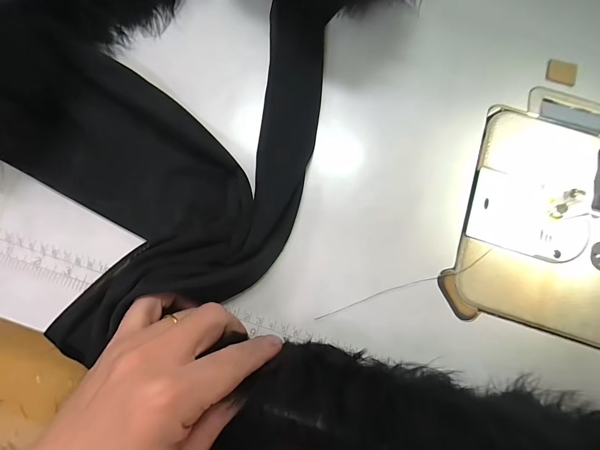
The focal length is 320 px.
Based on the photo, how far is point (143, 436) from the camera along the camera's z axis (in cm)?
14.6

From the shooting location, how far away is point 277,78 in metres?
0.275

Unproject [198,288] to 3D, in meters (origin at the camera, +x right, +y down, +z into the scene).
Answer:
(-0.073, 0.045, 0.227)

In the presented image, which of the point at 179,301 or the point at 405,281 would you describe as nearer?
the point at 179,301

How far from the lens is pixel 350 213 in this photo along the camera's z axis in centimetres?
26.5

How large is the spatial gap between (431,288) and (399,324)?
3.9 centimetres

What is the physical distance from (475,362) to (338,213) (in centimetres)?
15.4

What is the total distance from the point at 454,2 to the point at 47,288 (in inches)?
26.49

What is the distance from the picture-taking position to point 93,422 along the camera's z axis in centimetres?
15.1

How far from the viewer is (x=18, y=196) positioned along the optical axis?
0.257 metres

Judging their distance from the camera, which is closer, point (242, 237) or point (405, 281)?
point (242, 237)

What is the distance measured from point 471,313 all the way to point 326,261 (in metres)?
0.120

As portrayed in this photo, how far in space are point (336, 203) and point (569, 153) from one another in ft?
0.616

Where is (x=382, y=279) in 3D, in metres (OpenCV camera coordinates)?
(0.066, 0.043, 0.252)

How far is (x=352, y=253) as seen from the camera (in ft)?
0.844

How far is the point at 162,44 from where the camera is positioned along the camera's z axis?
287 millimetres

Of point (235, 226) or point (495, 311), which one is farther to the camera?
point (495, 311)

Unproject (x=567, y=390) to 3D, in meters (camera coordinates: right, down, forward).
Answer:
(0.199, 0.123, 0.235)

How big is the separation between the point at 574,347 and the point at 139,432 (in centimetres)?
29.6

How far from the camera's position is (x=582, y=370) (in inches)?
9.29

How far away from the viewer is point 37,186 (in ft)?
0.847
